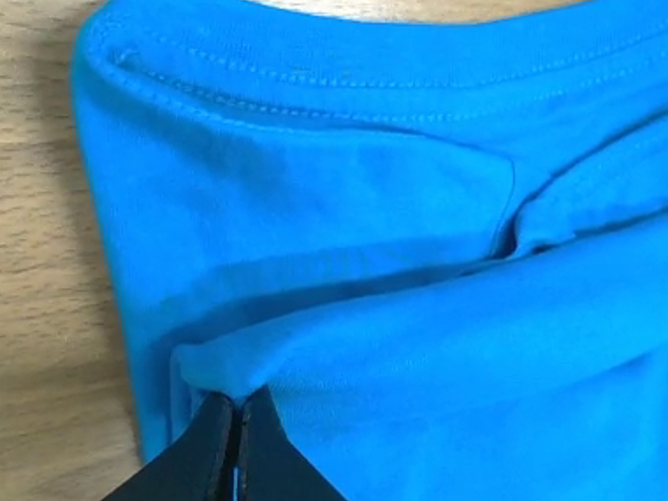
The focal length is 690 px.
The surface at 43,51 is 0.0 cm above the table.
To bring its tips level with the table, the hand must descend 2.2 cm.
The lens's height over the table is 15.0 cm.
